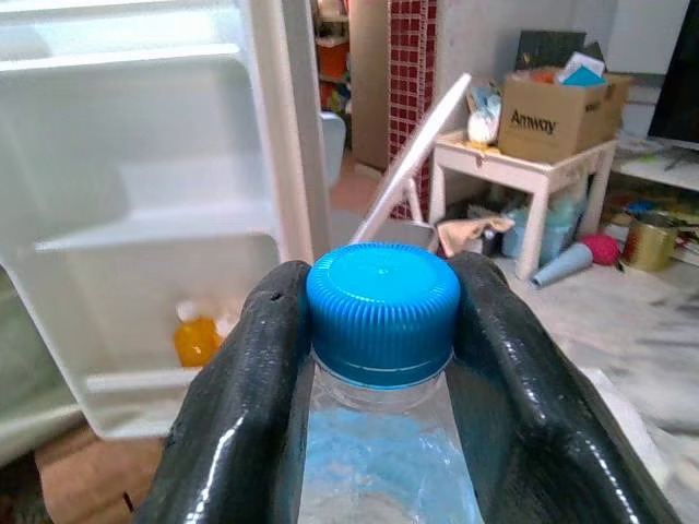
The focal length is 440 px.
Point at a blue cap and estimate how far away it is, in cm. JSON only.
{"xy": [382, 299], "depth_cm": 7.8}
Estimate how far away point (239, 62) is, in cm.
45.5
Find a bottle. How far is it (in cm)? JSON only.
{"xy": [194, 341], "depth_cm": 65.6}
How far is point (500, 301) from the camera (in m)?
0.08
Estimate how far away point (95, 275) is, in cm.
63.1
